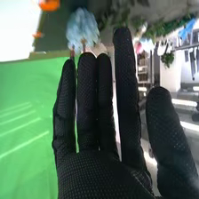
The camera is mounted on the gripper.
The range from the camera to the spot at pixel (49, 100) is 119.0 centimetres.
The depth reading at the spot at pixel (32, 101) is 107.4 centimetres.
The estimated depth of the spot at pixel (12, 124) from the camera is 96.6 centimetres.
